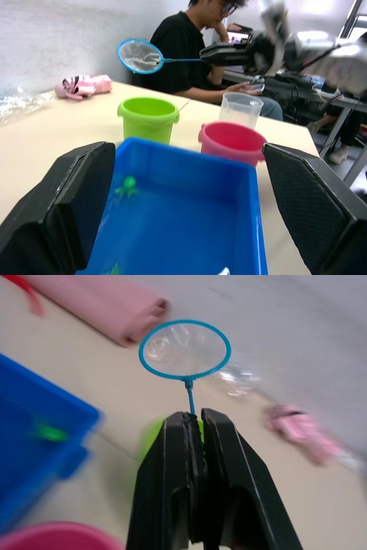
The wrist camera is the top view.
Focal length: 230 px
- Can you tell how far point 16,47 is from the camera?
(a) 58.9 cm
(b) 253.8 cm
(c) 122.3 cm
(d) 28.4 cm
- (a) 58.9 cm
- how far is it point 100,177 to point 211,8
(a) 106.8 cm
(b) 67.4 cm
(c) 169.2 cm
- (a) 106.8 cm
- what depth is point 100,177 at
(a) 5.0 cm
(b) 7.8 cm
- (b) 7.8 cm
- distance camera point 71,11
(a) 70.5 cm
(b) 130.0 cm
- (a) 70.5 cm
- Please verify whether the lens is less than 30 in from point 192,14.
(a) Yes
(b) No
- (b) No
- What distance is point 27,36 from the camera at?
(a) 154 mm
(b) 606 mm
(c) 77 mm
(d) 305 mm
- (b) 606 mm
